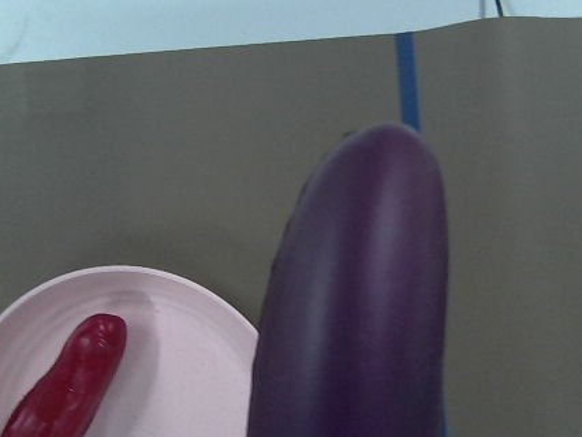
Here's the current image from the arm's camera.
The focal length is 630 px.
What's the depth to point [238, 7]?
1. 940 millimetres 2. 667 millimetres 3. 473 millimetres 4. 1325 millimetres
3
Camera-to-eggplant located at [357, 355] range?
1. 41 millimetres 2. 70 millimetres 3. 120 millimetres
3
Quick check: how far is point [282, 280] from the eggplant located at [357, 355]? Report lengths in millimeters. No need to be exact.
24 millimetres
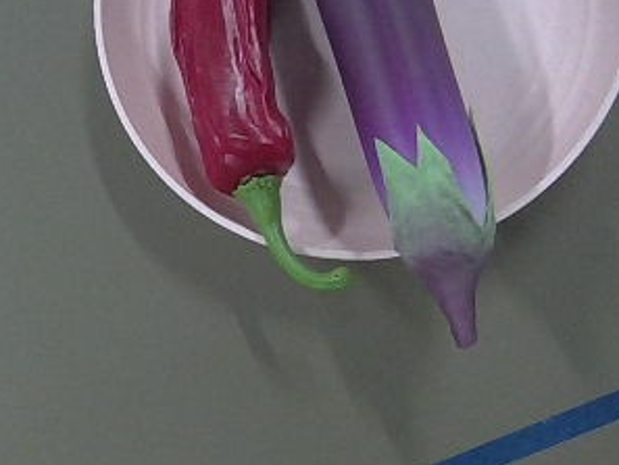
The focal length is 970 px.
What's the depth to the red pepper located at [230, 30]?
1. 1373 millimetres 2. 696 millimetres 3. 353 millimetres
3
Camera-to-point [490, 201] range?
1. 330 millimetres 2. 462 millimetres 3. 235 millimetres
1
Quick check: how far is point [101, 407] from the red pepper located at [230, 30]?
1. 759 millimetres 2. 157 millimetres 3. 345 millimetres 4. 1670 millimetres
2
